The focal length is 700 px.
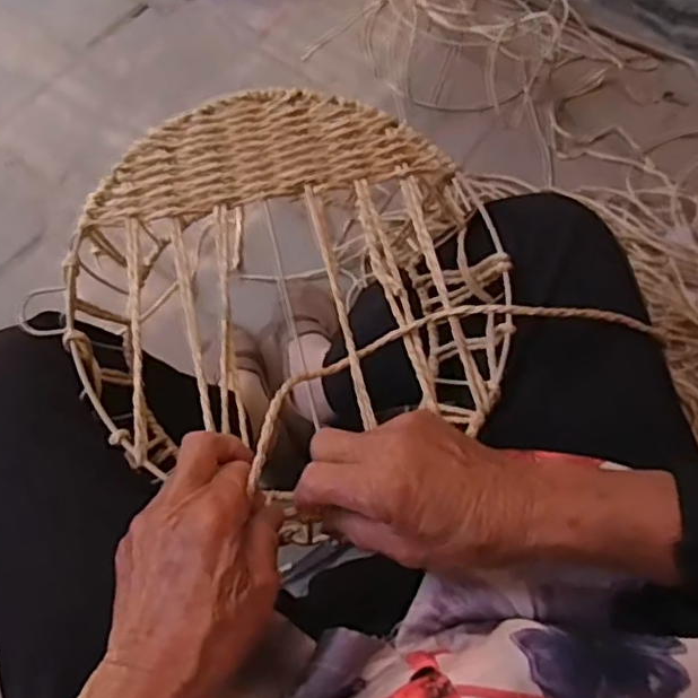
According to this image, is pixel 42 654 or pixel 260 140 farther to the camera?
pixel 260 140

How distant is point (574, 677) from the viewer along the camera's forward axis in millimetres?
273

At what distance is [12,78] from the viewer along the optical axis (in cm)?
112.1

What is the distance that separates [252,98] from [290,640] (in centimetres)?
34.6

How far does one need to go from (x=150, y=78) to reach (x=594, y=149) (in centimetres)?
73.1

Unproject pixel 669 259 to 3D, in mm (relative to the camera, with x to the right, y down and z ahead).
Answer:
(441, -127, 1024)

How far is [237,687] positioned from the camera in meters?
0.364

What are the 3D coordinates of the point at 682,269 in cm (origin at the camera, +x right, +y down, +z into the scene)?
(45.7, -11.2, 102.0)

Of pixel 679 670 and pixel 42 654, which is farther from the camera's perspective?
pixel 42 654

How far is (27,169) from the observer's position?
41.28 inches

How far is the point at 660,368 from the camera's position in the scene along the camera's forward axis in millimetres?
469

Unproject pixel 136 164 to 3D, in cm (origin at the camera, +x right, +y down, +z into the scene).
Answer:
(-14.4, -12.3, 45.3)

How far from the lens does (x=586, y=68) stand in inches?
46.28

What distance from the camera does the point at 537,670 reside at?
10.70 inches

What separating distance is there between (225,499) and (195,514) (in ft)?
0.053

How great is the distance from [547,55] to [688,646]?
1.011 meters

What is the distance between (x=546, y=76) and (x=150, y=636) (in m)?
1.060

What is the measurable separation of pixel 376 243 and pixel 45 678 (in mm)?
318

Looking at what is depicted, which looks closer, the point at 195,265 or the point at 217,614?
the point at 217,614

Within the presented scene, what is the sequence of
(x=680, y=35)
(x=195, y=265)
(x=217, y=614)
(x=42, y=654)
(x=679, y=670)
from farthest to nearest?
(x=680, y=35) → (x=195, y=265) → (x=42, y=654) → (x=217, y=614) → (x=679, y=670)

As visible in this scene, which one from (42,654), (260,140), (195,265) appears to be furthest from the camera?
(195,265)

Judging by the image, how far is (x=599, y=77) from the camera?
3.866 ft

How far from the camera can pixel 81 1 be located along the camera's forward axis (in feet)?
3.865
